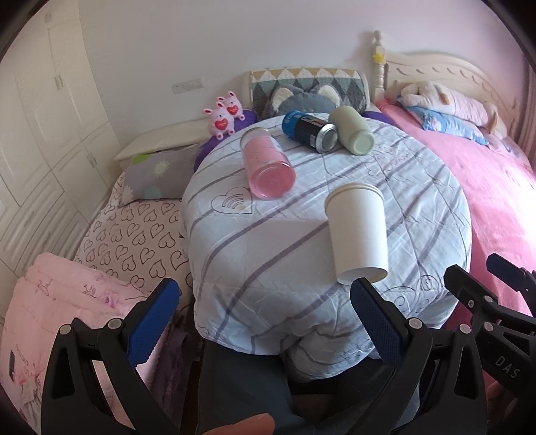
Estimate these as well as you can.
**Question:** When shrinking the frame from the left edge only, which survives the crop longest, the pink jar or the white paper cup? Answer in JSON.
**Answer:** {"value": "the white paper cup"}

**Question:** When adding a border on one side to centre the white paper cup, which side gets the border, right or left? Answer in JSON.
**Answer:** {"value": "right"}

